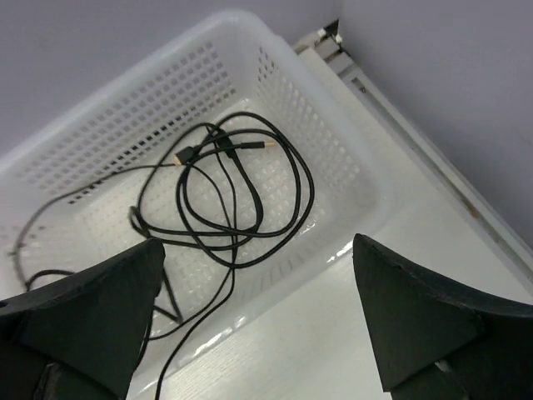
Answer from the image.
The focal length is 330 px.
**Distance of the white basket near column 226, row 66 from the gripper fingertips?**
Close to 285 mm.

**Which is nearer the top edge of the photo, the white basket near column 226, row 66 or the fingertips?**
The white basket near column 226, row 66 is closer to the top edge than the fingertips.

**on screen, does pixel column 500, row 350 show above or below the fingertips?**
In the camera image, pixel column 500, row 350 is below the fingertips.

